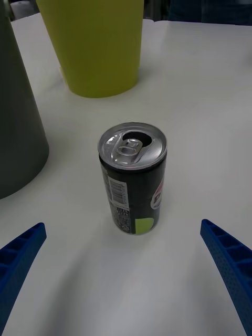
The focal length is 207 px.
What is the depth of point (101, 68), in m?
0.36
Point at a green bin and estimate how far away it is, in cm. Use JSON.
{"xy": [94, 48], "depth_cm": 33.4}
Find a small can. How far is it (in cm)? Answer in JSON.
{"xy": [133, 178], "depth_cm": 14.6}
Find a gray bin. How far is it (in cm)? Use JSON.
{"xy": [16, 121], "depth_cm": 22.3}
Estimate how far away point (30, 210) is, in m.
0.24
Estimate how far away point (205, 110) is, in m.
0.35
